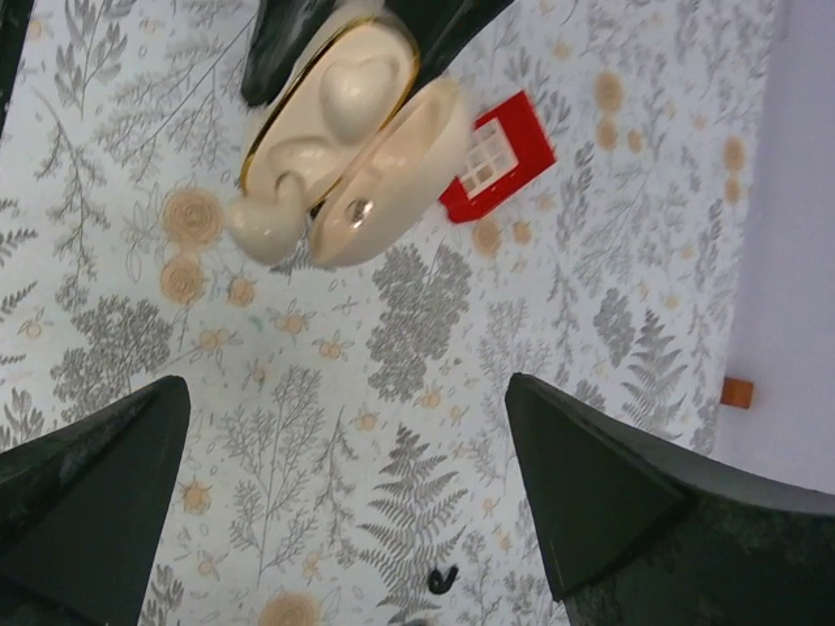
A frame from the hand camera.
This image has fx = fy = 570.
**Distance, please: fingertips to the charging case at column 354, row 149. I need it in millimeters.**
61 mm.

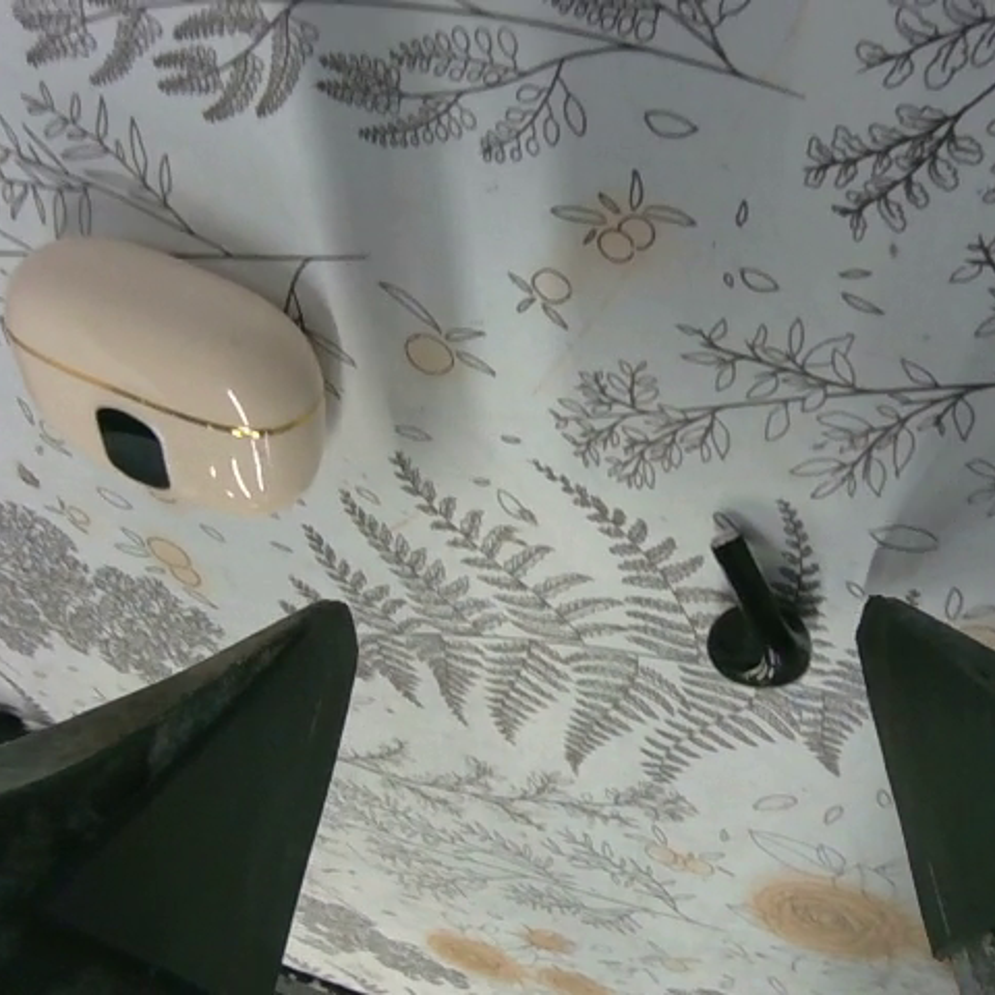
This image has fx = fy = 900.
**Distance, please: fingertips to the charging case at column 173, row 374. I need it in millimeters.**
78 mm.

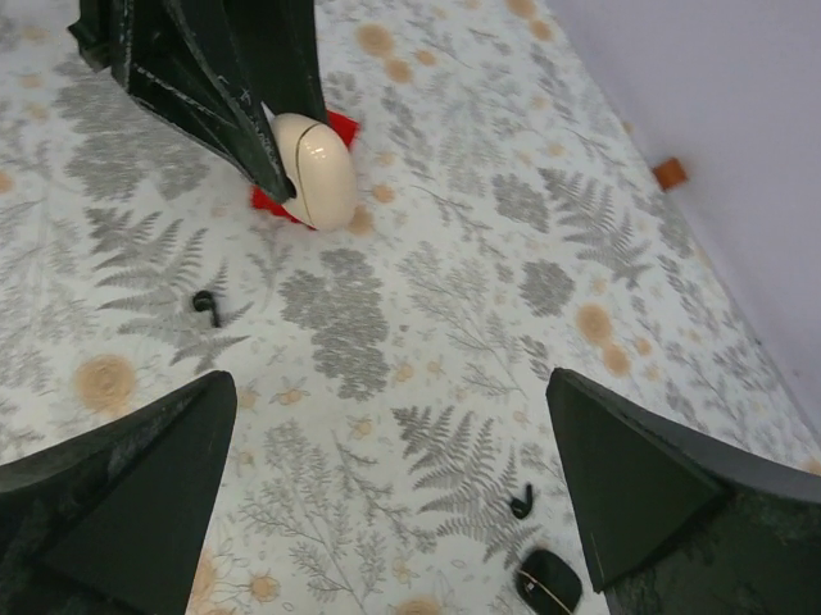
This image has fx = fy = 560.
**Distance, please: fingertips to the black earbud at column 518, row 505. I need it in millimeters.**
352 mm.

